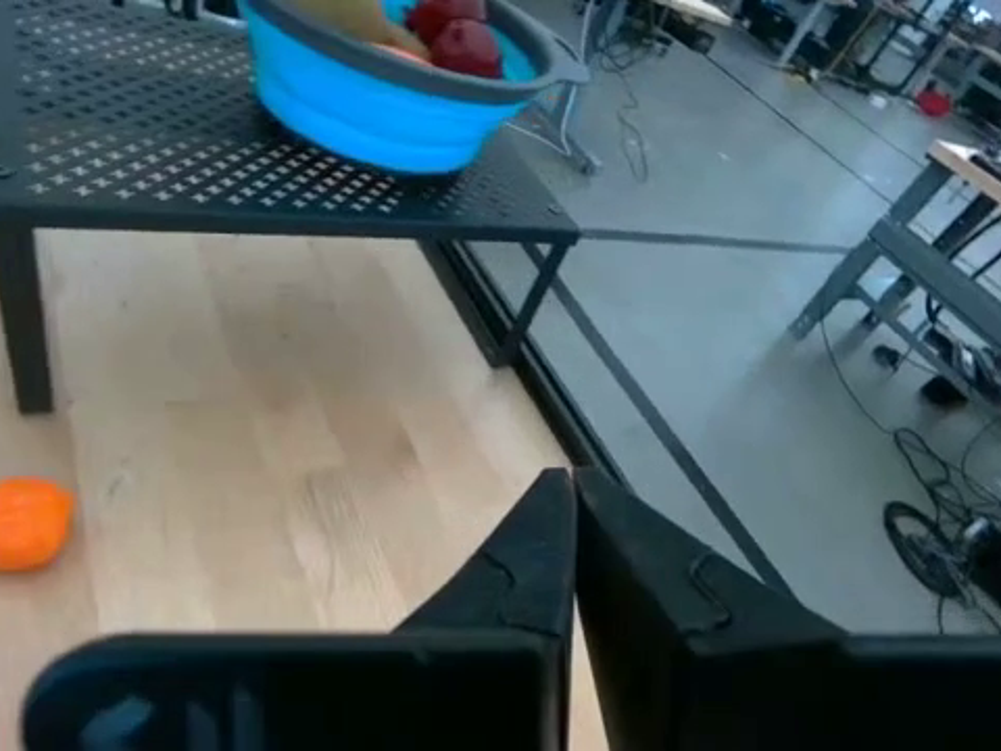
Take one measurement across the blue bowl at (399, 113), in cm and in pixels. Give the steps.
True size ≈ 15.6 cm
Edges: (257, 87), (543, 87)
Apparent size = 543 − 257 = 286 px
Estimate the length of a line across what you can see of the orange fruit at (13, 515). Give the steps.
True size ≈ 4.1 cm
Edges: (13, 478), (13, 570)
Apparent size = 570 − 478 = 92 px
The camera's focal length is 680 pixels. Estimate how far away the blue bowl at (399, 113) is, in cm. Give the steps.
Distance = focal length × true size ÷ apparent size = 680 × 15.6 ÷ 286 = 37.1 cm
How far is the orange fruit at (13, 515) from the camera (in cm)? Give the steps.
Distance = focal length × true size ÷ apparent size = 680 × 4.1 ÷ 92 = 30.3 cm
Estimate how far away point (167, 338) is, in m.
0.427
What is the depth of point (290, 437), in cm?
41.1
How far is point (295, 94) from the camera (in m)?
0.351
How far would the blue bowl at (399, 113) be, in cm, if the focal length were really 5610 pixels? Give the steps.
Distance = focal length × true size ÷ apparent size = 5610 × 15.6 ÷ 286 = 306.0 cm
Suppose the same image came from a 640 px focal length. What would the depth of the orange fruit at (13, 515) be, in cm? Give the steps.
Distance = focal length × true size ÷ apparent size = 640 × 4.1 ÷ 92 = 28.5 cm
